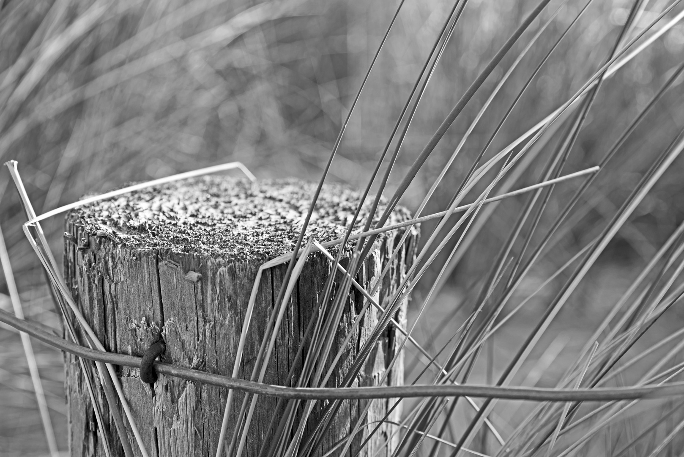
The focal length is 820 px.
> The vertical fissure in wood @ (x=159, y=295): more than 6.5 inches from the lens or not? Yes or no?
Yes
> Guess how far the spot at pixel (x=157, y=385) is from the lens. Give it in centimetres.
28.2 centimetres, roughly.
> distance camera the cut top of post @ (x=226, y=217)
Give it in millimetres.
Around 321 millimetres.
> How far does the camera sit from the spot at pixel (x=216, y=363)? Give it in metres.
About 0.276 metres from the camera.
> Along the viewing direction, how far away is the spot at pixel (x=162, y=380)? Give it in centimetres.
Estimated at 28.1 centimetres.
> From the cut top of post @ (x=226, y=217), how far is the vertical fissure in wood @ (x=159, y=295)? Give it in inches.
~2.1 inches
